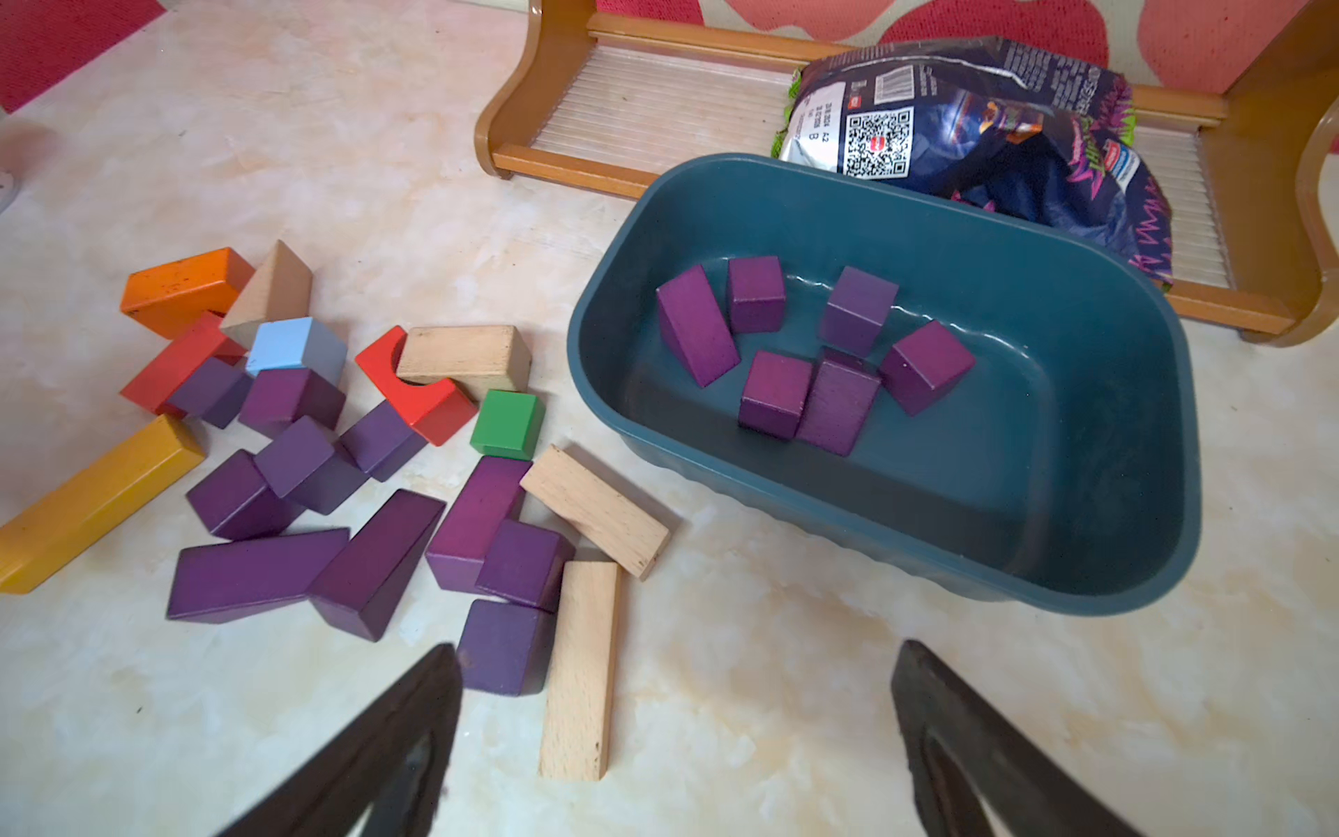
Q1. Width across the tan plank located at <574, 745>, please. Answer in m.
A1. approximately 0.027 meters

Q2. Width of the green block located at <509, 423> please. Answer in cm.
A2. approximately 3.3 centimeters

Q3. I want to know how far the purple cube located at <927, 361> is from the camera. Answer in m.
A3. approximately 0.232 meters

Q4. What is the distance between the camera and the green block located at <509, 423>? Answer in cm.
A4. approximately 24.7 centimeters

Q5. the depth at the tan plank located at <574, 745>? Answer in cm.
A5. approximately 18.3 centimeters

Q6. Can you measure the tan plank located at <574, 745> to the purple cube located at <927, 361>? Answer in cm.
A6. approximately 22.4 centimeters

